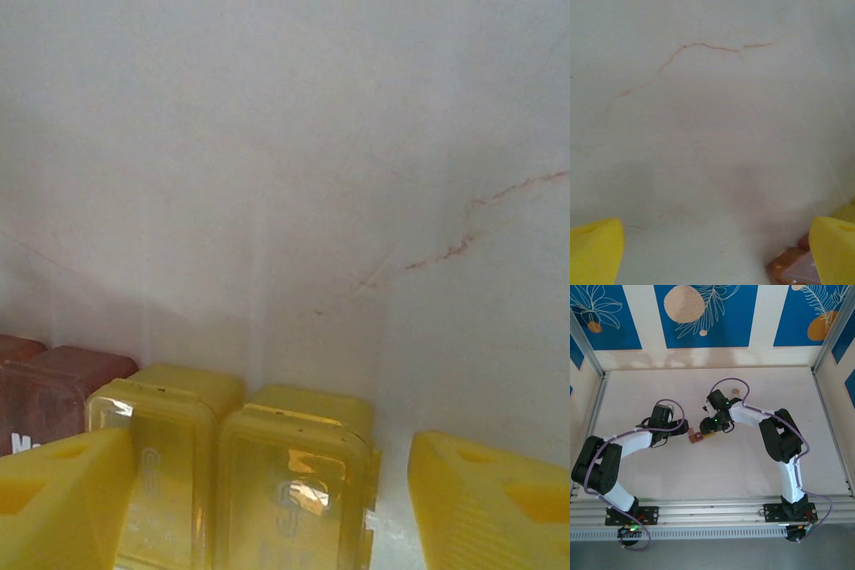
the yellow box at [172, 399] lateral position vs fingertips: Left: 0.02 metres.
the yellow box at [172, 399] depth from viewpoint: 0.09 metres.
